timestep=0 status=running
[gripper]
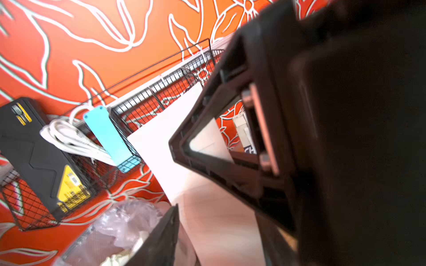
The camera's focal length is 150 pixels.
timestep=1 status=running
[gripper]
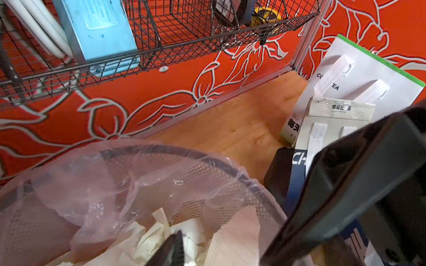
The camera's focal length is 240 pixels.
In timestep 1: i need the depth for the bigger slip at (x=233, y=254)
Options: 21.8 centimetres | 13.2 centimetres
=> 21.8 centimetres
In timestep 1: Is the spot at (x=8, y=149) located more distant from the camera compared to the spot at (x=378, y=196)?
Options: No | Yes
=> Yes
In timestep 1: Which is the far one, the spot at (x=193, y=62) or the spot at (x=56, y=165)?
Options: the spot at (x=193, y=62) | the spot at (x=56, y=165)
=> the spot at (x=193, y=62)
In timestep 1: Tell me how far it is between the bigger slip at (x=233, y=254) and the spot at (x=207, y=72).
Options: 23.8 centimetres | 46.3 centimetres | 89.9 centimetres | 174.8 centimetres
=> 46.3 centimetres
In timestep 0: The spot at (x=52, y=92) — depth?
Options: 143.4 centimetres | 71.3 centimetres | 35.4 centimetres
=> 35.4 centimetres
